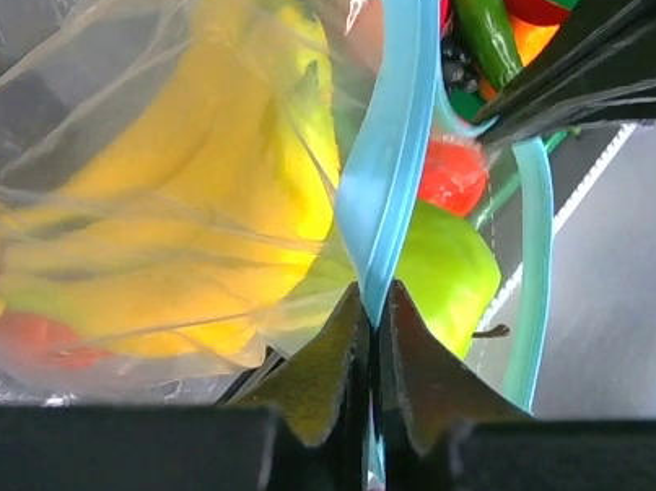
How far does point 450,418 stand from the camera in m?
0.076

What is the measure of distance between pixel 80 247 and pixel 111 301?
0.024m

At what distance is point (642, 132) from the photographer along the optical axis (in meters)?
0.607

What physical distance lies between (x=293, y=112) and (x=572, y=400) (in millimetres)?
528

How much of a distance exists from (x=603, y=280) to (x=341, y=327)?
56.5 centimetres

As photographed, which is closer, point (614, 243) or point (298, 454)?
point (298, 454)

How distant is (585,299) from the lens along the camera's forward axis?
60.1 centimetres

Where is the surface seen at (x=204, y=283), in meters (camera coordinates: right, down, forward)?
(-0.041, 0.012, 0.218)

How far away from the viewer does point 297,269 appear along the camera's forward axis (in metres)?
0.204

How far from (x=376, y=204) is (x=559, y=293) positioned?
0.487 meters

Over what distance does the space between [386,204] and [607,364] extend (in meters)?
0.594

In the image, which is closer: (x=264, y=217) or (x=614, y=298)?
(x=264, y=217)

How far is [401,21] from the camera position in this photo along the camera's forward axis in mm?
132

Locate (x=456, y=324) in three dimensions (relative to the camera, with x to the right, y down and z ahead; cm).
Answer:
(4.2, 2.6, 20.8)

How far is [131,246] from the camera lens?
0.230 m

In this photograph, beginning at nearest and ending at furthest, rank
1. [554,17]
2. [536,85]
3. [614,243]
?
[536,85], [554,17], [614,243]

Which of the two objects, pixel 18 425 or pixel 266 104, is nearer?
pixel 18 425

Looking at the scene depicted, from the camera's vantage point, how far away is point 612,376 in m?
0.653

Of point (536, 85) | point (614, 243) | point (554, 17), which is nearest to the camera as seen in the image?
point (536, 85)

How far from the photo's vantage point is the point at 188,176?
0.216 m

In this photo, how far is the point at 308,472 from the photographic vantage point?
4.6cm

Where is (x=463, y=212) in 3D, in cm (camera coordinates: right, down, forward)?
(8.6, -2.1, 40.2)

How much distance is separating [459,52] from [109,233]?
26.2 cm
